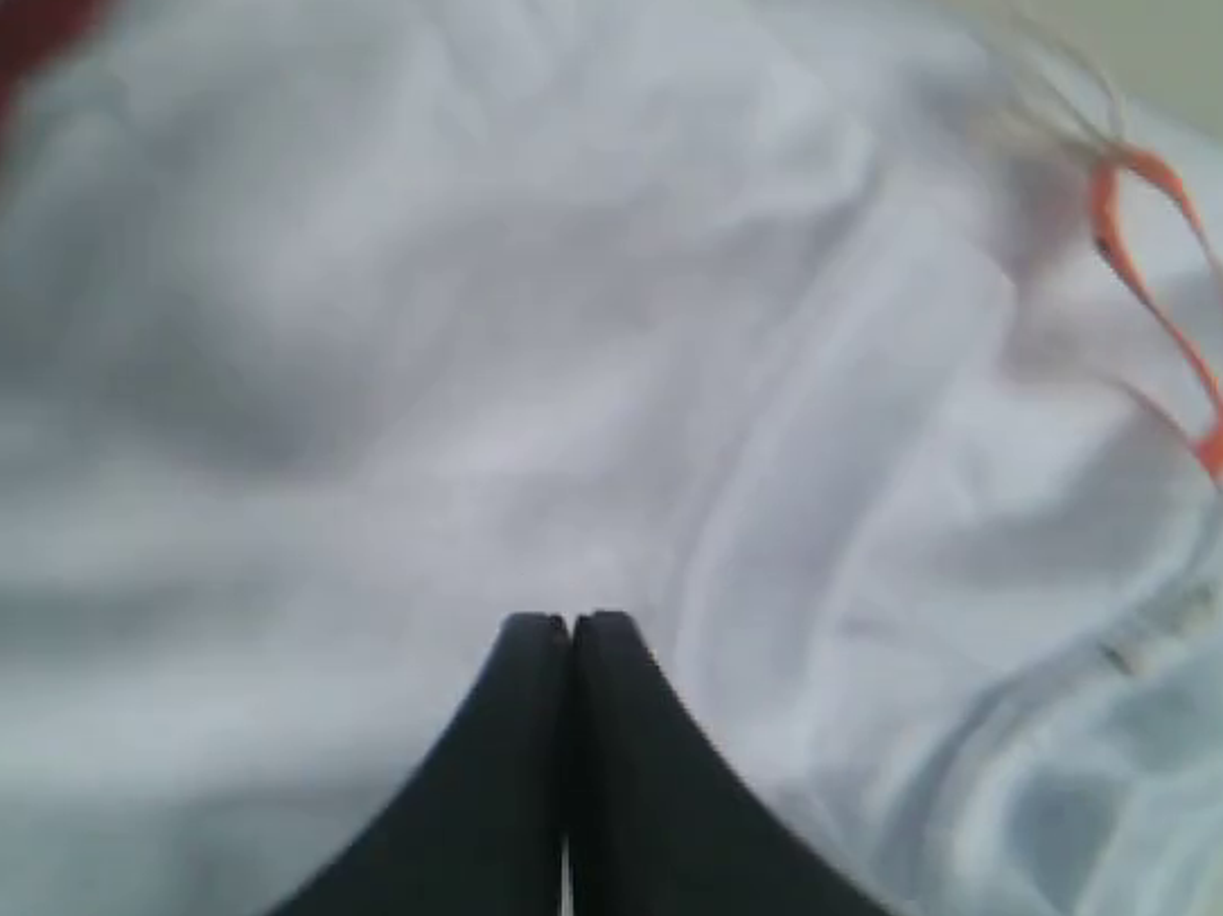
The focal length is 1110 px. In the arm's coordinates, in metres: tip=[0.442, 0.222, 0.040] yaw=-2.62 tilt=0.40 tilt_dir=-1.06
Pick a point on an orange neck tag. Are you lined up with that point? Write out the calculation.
Orange neck tag: pixel (1174, 319)
Where the gripper would land: (551, 597)
Offset right in the picture ≈ 0.105 m
Offset up in the picture ≈ 0.049 m
Picture right, in the arm's axes = (cos(yaw), sin(yaw)) = (cos(-2.62), sin(-2.62)) = (-0.867, -0.498)
Picture up, in the arm's axes = (-sin(yaw), cos(yaw)) = (0.498, -0.867)
Move = offset right × picture right + offset up × picture up = 0.105 × (-0.867, -0.498) + 0.049 × (0.498, -0.867) = (-0.067, -0.095) m
Goal = tip + move = (0.442, 0.222) + (-0.067, -0.095) = (0.375, 0.127) m
Distance to move = √((-0.067)² + (-0.095)²) = 0.116 m
Lined up (within 0.02 m)? 0.116 ≥ 0.02, so no
